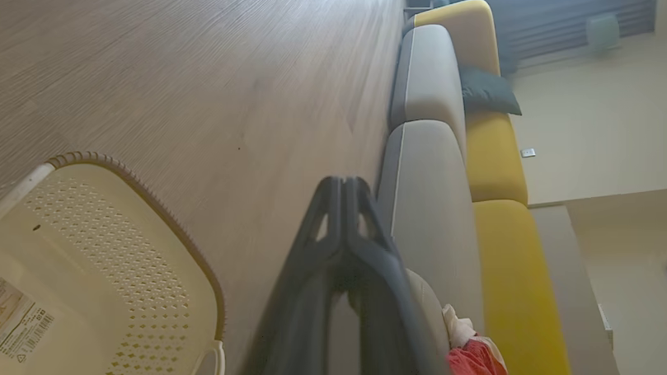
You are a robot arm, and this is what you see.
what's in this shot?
A tilted view past a dark gripper of a room with a wood-look floor, a cream plastic basket on the left and a grey and yellow sofa on the right.
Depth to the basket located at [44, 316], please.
Around 0.47 metres
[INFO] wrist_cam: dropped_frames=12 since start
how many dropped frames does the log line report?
It reports 12 dropped frames.
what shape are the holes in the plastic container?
They're small and roundish.
